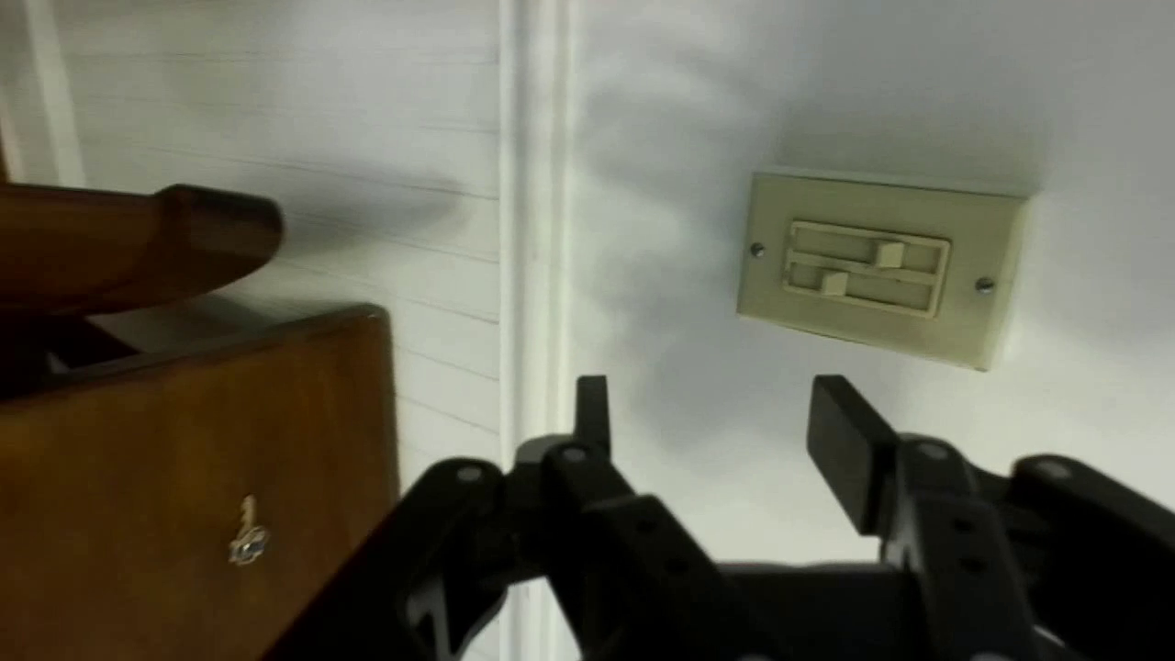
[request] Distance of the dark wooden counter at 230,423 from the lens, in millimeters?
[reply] ~469 mm
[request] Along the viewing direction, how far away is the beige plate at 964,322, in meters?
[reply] ~0.277 m
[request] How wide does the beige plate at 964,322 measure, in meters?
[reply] ~0.070 m
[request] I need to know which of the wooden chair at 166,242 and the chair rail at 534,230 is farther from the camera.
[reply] the chair rail
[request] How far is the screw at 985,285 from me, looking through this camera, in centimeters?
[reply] ~27.0 cm
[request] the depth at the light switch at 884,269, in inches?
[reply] ~11.3 in
